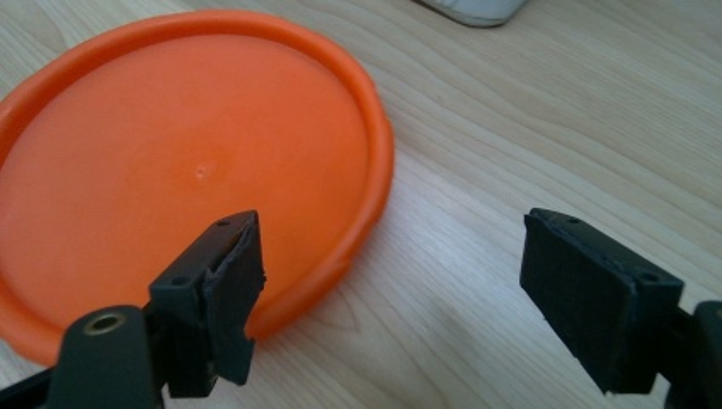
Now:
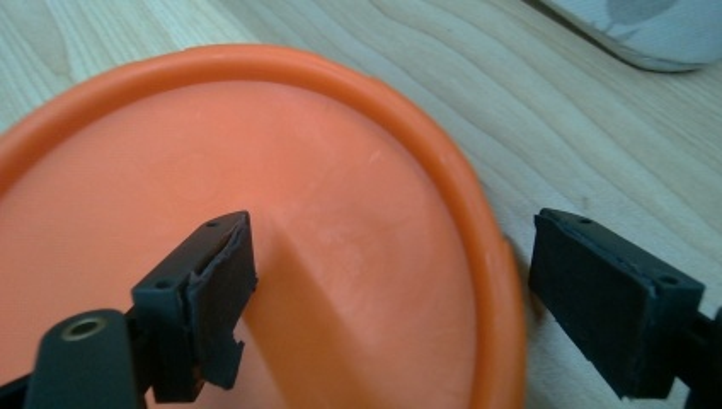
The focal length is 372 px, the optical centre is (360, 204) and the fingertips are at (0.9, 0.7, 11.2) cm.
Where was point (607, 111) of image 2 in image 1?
[450, 50]
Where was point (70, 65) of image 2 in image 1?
[67, 46]
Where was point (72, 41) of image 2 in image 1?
[66, 31]
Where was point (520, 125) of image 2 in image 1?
[397, 61]
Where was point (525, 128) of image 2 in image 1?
[400, 62]
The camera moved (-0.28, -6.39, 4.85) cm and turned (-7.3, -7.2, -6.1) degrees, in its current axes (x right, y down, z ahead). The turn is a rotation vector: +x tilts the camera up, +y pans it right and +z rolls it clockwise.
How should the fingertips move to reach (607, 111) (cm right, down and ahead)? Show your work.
In image 1: (450, 50)
Lens distortion: small
With the camera's turn undone = (450, 50) rotated by (7.3, 7.2, 6.1) degrees = (530, -3)
Disparity in y = -3 - 111 = -114 px
Pixels from centre = -3 - 204 = -207 px
Depth = (focal length × move down - pixels from centre × move ahead) / disparity = (372 × (-6.39) - (-207) × 4.85) / (-114) = (-2377.08 - (-1003.95)) / (-114) = -1373.13 / (-114) = 12.0 cm
Right of the camera = (x - centre x) × depth / focal length = (607 - 360) × 12.0 / 372 = 8.0 cm
Down from the camera = (y - centre y) × depth / focal length = (111 - 204) × 12.0 / 372 = -3.0 cm
Offset = (right, down, depth) - fingertips = (8.0, -3.0, 12.0) - (0.9, 0.7, 11.2) = (7.1, -3.7, 0.8) cm
Between the fingers? no
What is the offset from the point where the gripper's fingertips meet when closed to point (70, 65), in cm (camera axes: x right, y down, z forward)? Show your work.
In image 1: (67, 46)
Lens distortion: small
With the camera's turn undone = (67, 46) rotated by (7.3, 7.2, 6.1) degrees = (140, -25)
Disparity in y = -25 - 65 = -90 px
Pixels from centre = -25 - 204 = -229 px
Depth = (focal length × move down - pixels from centre × move ahead) / disparity = (372 × (-6.39) - (-229) × 4.85) / (-90) = (-2377.08 - (-1110.65)) / (-90) = -1266.43 / (-90) = 14.1 cm
Right of the camera = (x - centre x) × depth / focal length = (70 - 360) × 14.1 / 372 = -11.0 cm
Down from the camera = (y - centre y) × depth / focal length = (65 - 204) × 14.1 / 372 = -5.3 cm
Offset = (right, down, depth) - fingertips = (-11.0, -5.3, 14.1) - (0.9, 0.7, 11.2) = (-11.9, -6.0, 2.9) cm
Between the fingers? no
